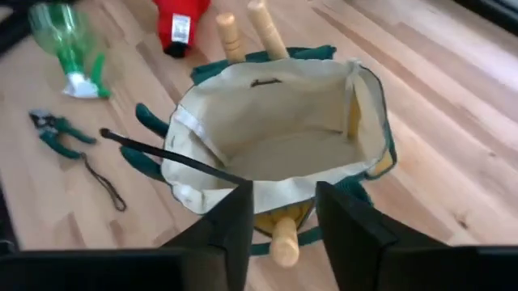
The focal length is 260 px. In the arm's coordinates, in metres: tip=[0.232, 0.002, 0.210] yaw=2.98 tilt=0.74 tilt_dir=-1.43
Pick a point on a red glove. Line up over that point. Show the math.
Red glove: at (180, 12)
Going straight down, the gripper lands at: (321, 221)
Error right in the picture ≈ -0.192 m
Error up in the picture ≈ 0.312 m
Picture right, in the arm's axes = (cos(yaw), sin(yaw)) = (cos(2.98), sin(2.98)) = (-0.987, 0.161)
Picture up, in the arm's axes = (-sin(yaw), cos(yaw)) = (-0.161, -0.987)
Move = error right * picture right + error up * picture up = -0.192 * (-0.987, 0.161) + 0.312 * (-0.161, -0.987) = (0.139, -0.339) m
New position = tip + move = (0.232, 0.002) + (0.139, -0.339) = (0.371, -0.337) m
Length of the move = sqrt(0.139^2 + (-0.339)^2) = 0.366 m
Lined up before the move (within 0.02 m)? 0.366 >= 0.02, so no
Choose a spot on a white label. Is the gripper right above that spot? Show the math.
White label: at (180, 28)
Going straight down, the gripper lands at: (321, 221)
Error right in the picture ≈ -0.190 m
Error up in the picture ≈ 0.282 m
Picture right, in the arm's axes = (cos(yaw), sin(yaw)) = (cos(2.98), sin(2.98)) = (-0.987, 0.161)
Picture up, in the arm's axes = (-sin(yaw), cos(yaw)) = (-0.161, -0.987)
Move = error right * picture right + error up * picture up = -0.190 * (-0.987, 0.161) + 0.282 * (-0.161, -0.987) = (0.142, -0.309) m
New position = tip + move = (0.232, 0.002) + (0.142, -0.309) = (0.374, -0.307) m
Length of the move = sqrt(0.142^2 + (-0.309)^2) = 0.340 m
Lined up (within 0.02 m)? 0.340 >= 0.02, so no
